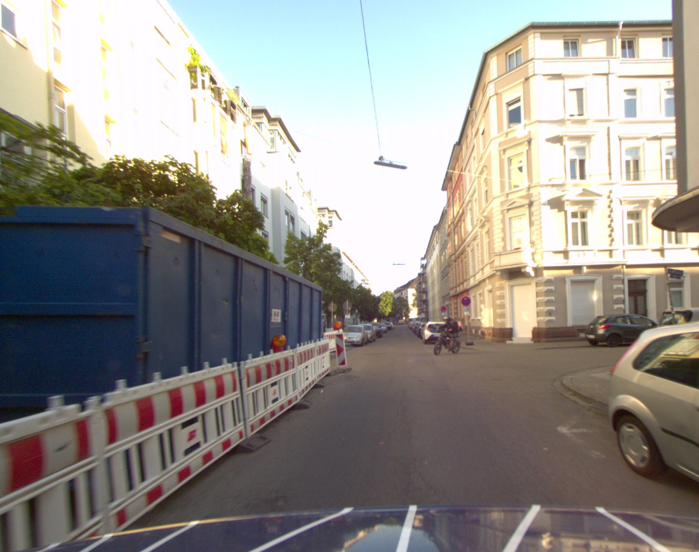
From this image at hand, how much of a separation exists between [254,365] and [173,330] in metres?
1.86

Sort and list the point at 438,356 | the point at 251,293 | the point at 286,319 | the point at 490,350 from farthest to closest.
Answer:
1. the point at 490,350
2. the point at 438,356
3. the point at 286,319
4. the point at 251,293

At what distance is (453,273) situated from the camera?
3925 cm

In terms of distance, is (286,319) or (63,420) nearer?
(63,420)

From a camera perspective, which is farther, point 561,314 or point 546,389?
point 561,314

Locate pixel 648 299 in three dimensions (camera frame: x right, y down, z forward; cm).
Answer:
(1645, 112, 1745)

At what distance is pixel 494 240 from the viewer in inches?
824

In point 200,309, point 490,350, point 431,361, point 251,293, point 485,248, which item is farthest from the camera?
point 485,248

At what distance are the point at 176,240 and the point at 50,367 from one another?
4.74ft

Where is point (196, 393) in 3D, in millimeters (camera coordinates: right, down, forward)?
(-1533, 1234, 3988)

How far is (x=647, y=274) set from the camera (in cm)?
1743

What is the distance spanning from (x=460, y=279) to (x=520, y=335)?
1710 cm

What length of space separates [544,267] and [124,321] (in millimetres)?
19138

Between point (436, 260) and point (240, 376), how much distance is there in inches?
2243

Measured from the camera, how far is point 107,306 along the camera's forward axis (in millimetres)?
3382

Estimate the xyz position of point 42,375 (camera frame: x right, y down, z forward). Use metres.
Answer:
(-2.42, 0.83, 3.36)

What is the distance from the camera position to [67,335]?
130 inches

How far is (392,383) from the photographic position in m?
9.13

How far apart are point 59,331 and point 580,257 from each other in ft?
67.9

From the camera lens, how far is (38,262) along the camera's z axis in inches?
136

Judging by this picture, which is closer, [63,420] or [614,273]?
[63,420]

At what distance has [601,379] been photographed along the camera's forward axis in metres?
7.73

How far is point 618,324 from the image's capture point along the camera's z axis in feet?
46.3
